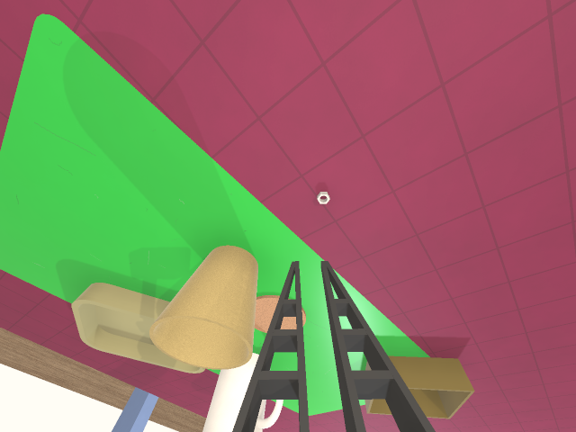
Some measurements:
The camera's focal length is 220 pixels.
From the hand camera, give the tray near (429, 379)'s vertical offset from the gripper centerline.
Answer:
26.6 centimetres down
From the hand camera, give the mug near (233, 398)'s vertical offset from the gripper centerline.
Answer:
29.5 centimetres down
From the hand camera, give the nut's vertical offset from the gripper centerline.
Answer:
0.7 centimetres up
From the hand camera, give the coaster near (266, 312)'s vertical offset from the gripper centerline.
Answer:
17.2 centimetres down
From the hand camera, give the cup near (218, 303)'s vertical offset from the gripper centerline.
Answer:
5.7 centimetres down
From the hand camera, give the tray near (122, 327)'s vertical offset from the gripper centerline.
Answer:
24.0 centimetres down
